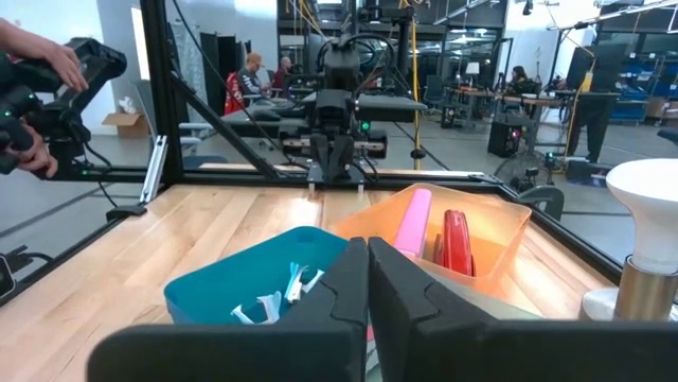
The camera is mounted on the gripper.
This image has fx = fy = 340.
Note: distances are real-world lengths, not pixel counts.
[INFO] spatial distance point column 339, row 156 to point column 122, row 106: 3955 mm
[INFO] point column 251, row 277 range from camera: 368 mm
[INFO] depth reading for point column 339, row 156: 559 mm
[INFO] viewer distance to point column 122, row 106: 3658 mm
